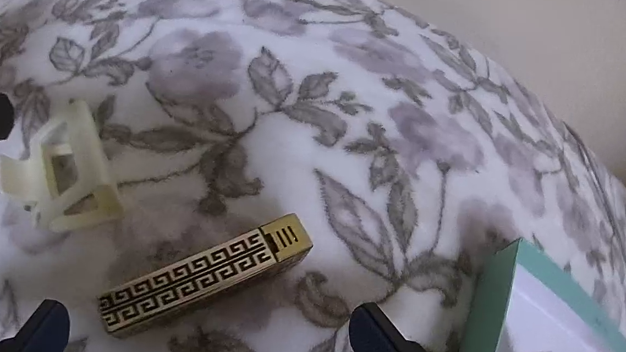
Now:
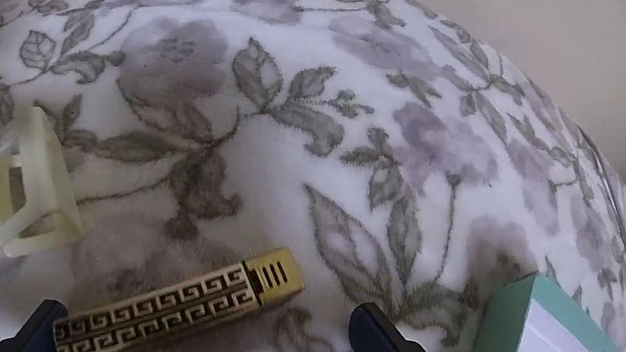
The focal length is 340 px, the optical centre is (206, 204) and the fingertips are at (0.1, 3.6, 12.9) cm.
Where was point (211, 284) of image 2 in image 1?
[235, 247]
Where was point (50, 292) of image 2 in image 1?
[91, 265]
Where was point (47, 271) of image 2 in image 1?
[90, 245]
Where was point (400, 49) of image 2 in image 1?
[394, 56]
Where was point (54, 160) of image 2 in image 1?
[99, 144]
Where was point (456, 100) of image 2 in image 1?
[446, 100]
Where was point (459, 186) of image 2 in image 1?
[448, 172]
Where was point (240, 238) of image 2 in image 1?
[263, 214]
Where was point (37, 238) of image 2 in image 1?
[81, 215]
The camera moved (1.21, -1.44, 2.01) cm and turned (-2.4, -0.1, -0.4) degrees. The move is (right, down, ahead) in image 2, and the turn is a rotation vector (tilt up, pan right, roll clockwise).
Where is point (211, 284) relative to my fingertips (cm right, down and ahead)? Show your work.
Same point in image 1: (235, 247)
Lens distortion: small
With the camera's turn undone = (235, 247) rotated by (2.4, 0.1, 0.4) degrees = (235, 233)
Disparity in y = 233 − 284 = -51 px
Pixels from centre = 233 − 204 = 29 px
Depth = (focal length × move down − pixels from centre × move ahead) ÷ disparity = (340 × (-1.44) − 29 × 2.01) ÷ (-51) = (-489.6 − 58.29) ÷ (-51) = -547.89 ÷ (-51) = 10.7 cm
Right of the camera = (x − centre x) × depth ÷ focal length = (211 − 206) × 10.7 ÷ 340 = 0.2 cm
Down from the camera = (y − centre y) × depth ÷ focal length = (284 − 204) × 10.7 ÷ 340 = 2.5 cm
Offset = (right, down, depth) − fingertips = (0.2, 2.5, 10.7) − (0.1, 3.6, 12.9) = (0.1, -1.1, -2.2) cm
If I closed now, would that point be between the fingertips? maybe
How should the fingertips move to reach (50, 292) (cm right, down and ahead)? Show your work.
Same point in image 1: (91, 265)
Lens distortion: too large to triangulate
Depth ≈ 11.6 cm
Right of the camera ≈ -5.9 cm
Down from the camera ≈ 3.4 cm
Offset = (right, down, depth) − fingertips = (-5.9, 3.4, 11.6) − (0.1, 3.6, 12.9) = (-6.0, -0.2, -1.3) cm
If I closed now, would that point be between the fingertips? no
